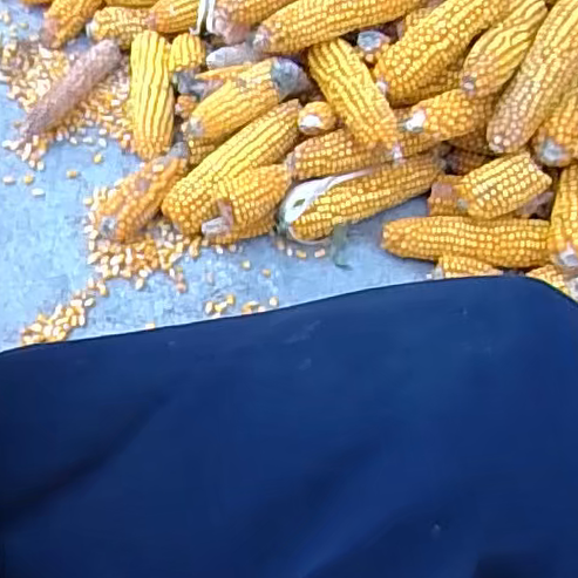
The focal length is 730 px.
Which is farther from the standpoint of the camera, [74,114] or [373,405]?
[74,114]

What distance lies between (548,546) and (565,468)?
5.0 cm

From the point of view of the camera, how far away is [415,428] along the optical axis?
0.931ft

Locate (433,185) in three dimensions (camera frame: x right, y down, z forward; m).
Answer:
(0.151, -0.108, 0.766)

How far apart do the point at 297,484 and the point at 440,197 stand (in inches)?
20.99

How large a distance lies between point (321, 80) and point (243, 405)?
52.9cm

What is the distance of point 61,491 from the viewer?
0.280 metres

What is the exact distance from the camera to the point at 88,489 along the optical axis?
0.279 metres

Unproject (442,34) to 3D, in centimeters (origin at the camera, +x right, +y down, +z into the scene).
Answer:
(15.0, -24.8, 70.4)

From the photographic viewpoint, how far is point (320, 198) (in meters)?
0.730

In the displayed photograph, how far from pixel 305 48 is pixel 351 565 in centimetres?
58.1

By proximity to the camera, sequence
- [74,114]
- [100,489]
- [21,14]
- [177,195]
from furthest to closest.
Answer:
[21,14]
[74,114]
[177,195]
[100,489]

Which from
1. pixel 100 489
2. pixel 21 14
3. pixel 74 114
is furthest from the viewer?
pixel 21 14

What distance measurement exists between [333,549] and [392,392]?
0.225ft

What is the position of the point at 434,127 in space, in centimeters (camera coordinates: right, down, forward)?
(14.2, -15.8, 71.0)

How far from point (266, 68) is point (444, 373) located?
52.1cm

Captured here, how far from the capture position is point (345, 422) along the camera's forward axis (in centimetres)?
28.5

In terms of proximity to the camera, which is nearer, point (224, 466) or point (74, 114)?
point (224, 466)

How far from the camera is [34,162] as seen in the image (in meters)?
0.802

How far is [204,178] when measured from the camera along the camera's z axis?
0.734 m

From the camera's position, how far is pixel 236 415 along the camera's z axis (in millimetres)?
285

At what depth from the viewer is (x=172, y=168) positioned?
76.6 centimetres

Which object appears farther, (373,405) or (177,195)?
(177,195)
